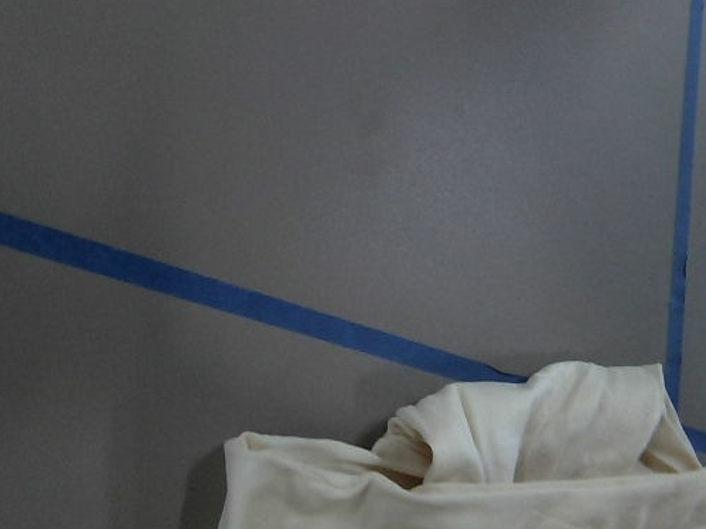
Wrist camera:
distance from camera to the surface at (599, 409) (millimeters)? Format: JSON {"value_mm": 270}
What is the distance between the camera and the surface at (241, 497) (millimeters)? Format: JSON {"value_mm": 208}
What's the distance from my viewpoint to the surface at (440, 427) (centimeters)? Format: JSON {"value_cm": 23.3}
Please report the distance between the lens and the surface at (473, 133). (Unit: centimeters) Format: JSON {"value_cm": 29.1}
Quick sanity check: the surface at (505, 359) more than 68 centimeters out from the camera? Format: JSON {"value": false}
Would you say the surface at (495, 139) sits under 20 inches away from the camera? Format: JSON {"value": true}
